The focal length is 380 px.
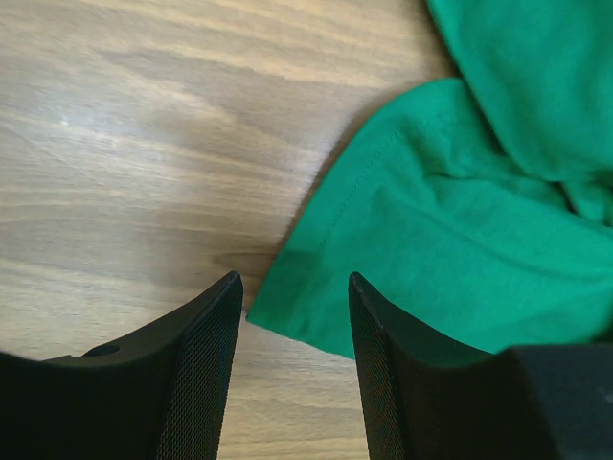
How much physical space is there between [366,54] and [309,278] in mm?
100

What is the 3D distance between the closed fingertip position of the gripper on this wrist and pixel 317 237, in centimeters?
2.8

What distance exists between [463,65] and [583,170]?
6.9cm

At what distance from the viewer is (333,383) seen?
18.8 centimetres

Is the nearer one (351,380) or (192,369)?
(192,369)

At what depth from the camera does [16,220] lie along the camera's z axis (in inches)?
5.62

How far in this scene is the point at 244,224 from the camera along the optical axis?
162 mm

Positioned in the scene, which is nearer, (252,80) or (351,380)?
(252,80)

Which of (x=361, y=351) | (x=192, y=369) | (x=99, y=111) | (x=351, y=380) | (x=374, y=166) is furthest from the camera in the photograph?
(x=351, y=380)

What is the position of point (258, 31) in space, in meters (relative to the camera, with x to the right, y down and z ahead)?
(-0.020, -0.081, 0.147)

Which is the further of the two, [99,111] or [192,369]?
[99,111]

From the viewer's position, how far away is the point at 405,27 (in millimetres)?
159

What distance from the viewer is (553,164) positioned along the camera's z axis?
0.161 metres

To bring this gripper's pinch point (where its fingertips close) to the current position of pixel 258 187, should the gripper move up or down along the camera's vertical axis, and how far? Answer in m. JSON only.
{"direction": "up", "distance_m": 0.039}

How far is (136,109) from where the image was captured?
0.472 ft

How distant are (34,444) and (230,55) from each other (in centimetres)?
14.1

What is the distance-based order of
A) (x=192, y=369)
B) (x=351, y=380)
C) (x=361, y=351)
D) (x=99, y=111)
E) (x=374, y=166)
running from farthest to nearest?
(x=351, y=380) > (x=374, y=166) > (x=99, y=111) > (x=361, y=351) > (x=192, y=369)

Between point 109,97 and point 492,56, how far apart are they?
6.00 inches

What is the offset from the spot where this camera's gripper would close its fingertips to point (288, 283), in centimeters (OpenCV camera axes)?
(-0.3, 0.3, 2.1)

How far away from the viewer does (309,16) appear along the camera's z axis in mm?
150

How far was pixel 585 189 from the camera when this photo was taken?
176 millimetres

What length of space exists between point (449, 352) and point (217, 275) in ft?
0.371

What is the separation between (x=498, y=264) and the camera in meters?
0.178

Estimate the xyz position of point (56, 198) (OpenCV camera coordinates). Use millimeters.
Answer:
(-98, -14, 144)

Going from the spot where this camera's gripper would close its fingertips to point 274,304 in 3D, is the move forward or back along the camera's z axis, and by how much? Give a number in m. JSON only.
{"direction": "forward", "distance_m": 0.021}

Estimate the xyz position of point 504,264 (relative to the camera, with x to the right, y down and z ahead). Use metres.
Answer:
(0.094, 0.015, 0.179)

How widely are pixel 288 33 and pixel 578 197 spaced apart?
0.502 feet
